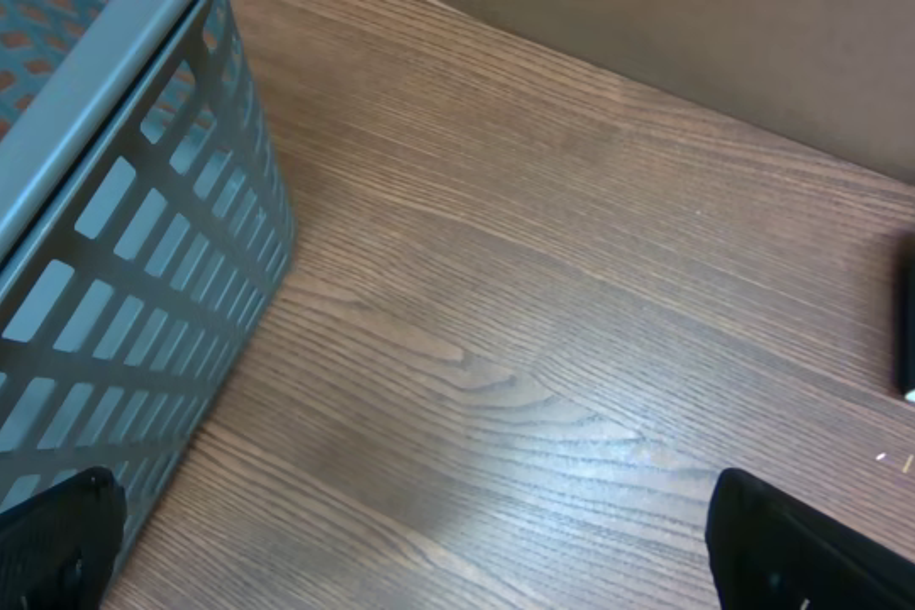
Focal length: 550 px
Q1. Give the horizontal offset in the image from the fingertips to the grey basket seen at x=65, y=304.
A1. Left: 10.3 cm

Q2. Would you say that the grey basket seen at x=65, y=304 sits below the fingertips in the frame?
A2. No

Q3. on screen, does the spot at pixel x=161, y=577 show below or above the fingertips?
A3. Below

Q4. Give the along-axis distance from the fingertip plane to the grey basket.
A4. Around 7.6 cm

